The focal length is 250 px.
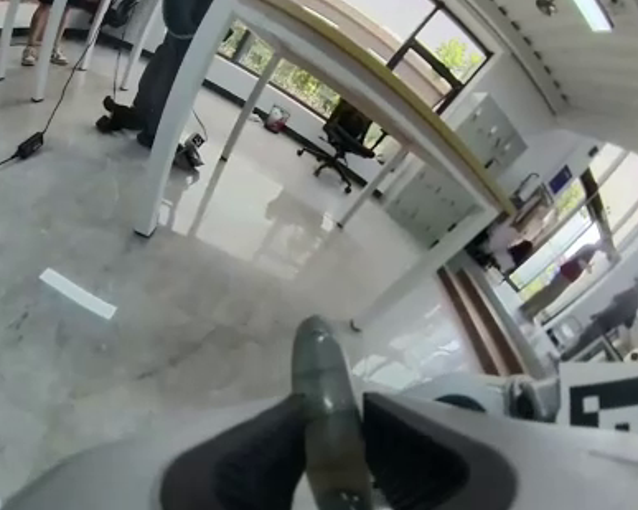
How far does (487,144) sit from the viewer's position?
2.45m

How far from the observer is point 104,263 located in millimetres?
565

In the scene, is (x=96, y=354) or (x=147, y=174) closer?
(x=96, y=354)

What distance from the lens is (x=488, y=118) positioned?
2.29 meters

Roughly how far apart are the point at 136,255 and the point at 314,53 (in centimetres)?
70.5

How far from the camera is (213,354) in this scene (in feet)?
1.94

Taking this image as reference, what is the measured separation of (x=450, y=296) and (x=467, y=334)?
47.3cm

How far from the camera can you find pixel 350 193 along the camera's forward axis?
2588 millimetres

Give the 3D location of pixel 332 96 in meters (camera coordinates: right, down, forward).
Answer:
(0.167, -2.094, 3.014)

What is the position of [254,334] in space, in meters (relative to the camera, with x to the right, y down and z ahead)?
(-0.195, 0.237, 0.712)

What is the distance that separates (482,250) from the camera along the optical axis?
3282mm

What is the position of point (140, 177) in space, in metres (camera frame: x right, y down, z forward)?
(-0.735, -0.333, 0.894)

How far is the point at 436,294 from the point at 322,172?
5.403 ft

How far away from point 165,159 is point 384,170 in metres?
1.28

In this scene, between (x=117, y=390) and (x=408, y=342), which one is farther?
(x=408, y=342)

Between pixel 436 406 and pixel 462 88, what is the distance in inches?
154.52

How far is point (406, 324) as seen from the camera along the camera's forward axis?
1.31m

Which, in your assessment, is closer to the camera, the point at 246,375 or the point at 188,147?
the point at 246,375

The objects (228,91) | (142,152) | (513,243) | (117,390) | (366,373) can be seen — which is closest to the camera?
(117,390)

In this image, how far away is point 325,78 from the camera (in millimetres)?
1112

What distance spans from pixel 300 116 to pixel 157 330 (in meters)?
3.00

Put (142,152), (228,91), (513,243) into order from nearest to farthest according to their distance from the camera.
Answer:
(142,152)
(228,91)
(513,243)

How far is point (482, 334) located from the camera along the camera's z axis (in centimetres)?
169.7
